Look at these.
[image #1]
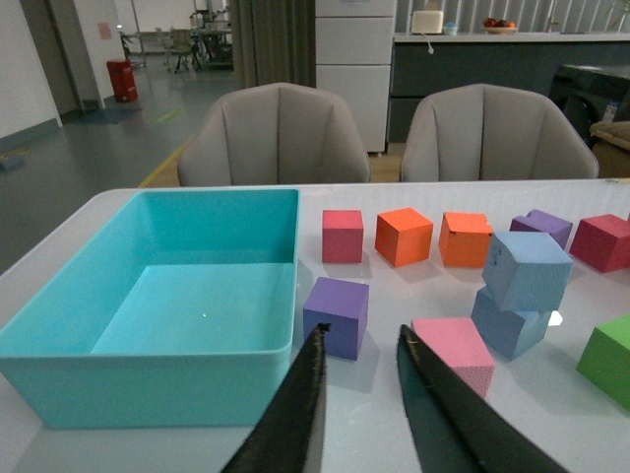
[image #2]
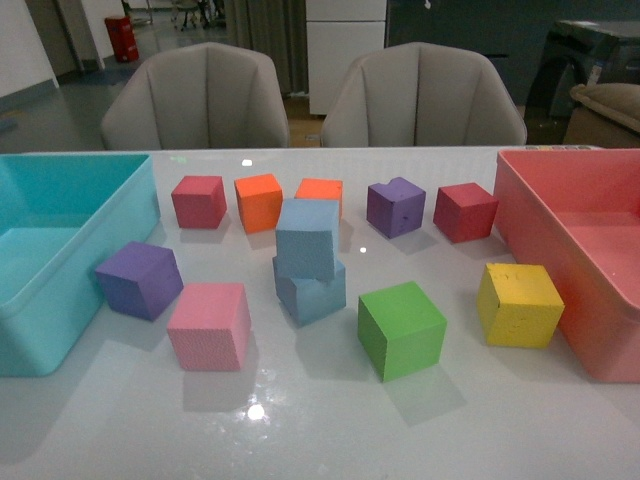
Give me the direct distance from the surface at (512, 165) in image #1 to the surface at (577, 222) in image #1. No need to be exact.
Approx. 13 inches
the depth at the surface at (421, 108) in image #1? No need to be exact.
Approx. 39 inches
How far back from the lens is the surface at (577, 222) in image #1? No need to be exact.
Approx. 27 inches
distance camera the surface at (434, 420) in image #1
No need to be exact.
Approx. 3 inches
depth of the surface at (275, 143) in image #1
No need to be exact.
Approx. 40 inches
